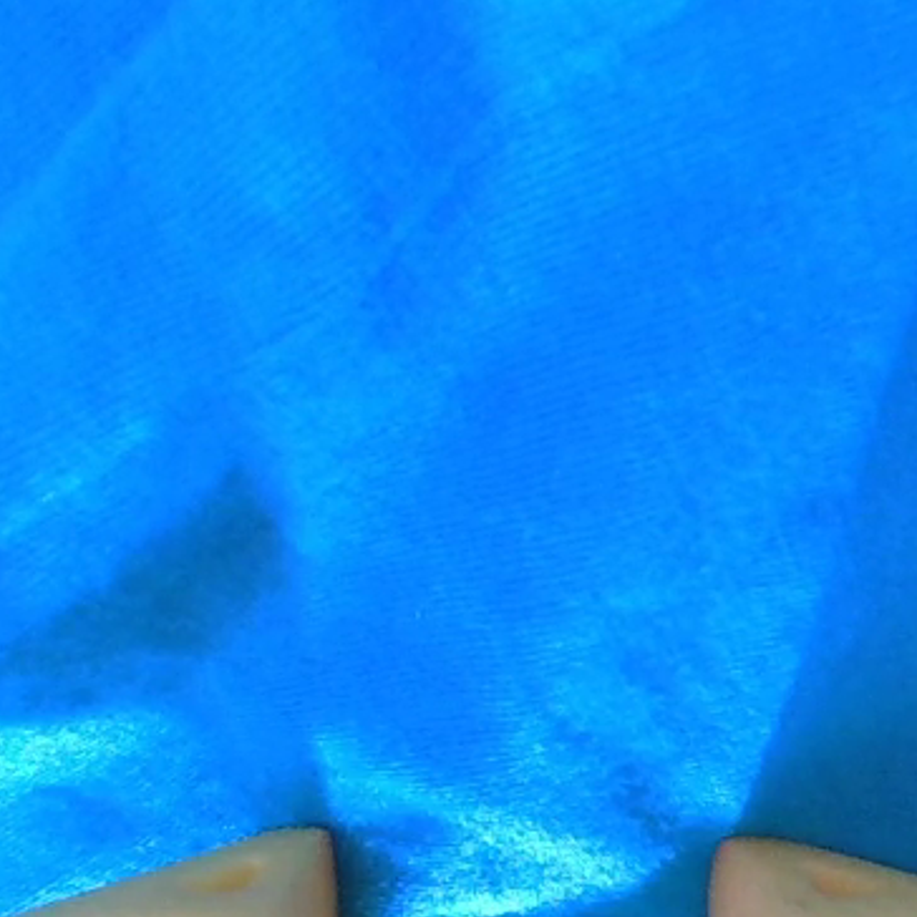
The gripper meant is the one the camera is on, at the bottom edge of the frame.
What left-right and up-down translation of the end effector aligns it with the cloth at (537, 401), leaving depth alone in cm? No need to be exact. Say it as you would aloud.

right by zero centimetres and up by five centimetres

